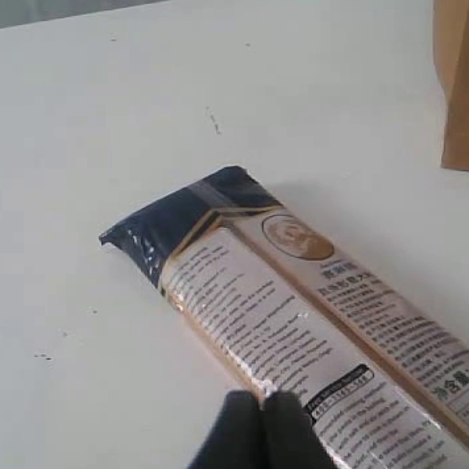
how much to nudge the hand left or right for the noodle packet at x=361, y=361
(Unit: centimetres) -> Right: 4 cm
Looking down the gripper's axis, how far ahead of the tips is the noodle packet at x=361, y=361? (Unit: centimetres) -> 14 cm
